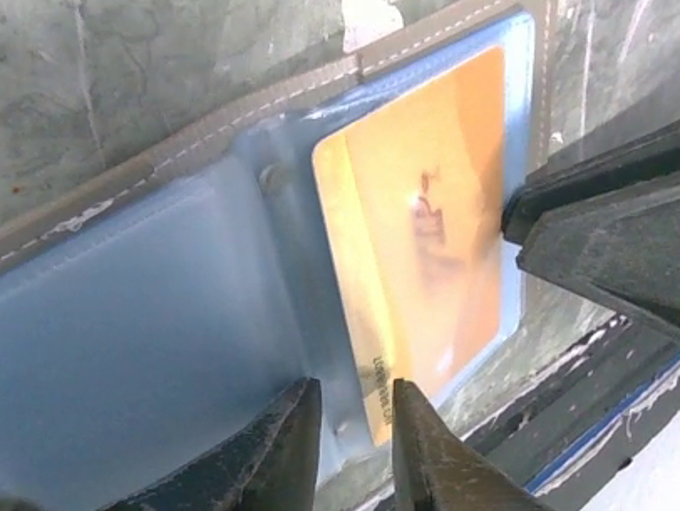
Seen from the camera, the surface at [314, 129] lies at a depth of 4.9 in.
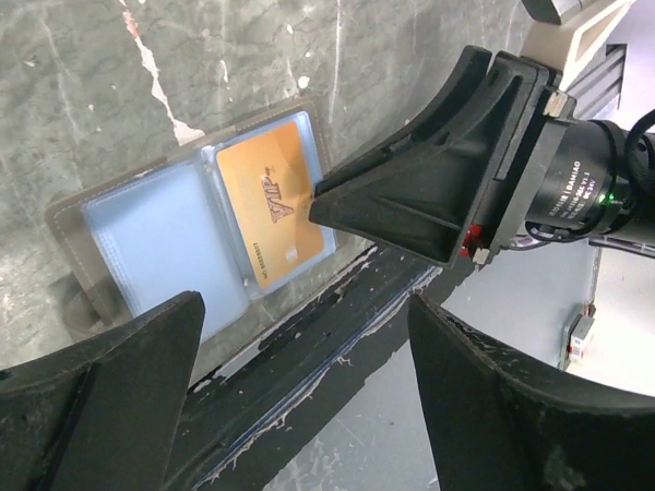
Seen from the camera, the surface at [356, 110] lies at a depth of 11.3 in.
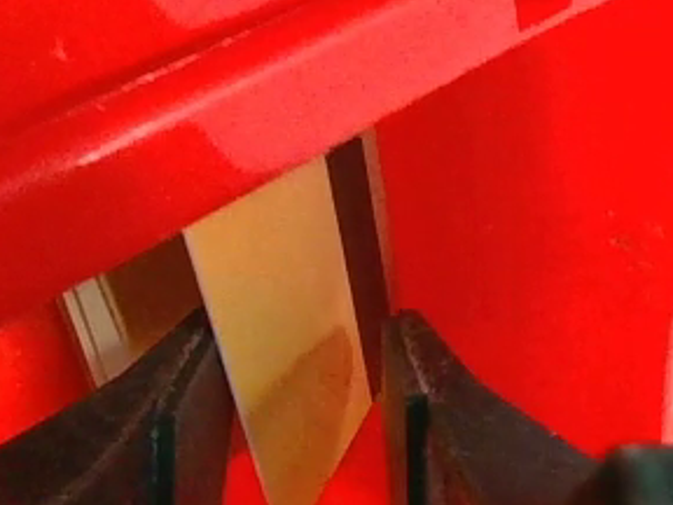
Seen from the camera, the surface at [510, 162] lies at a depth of 5.3 in.
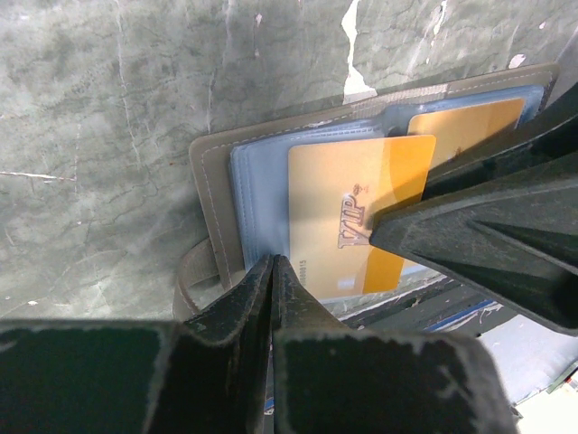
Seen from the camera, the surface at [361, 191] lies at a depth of 5.5 in.
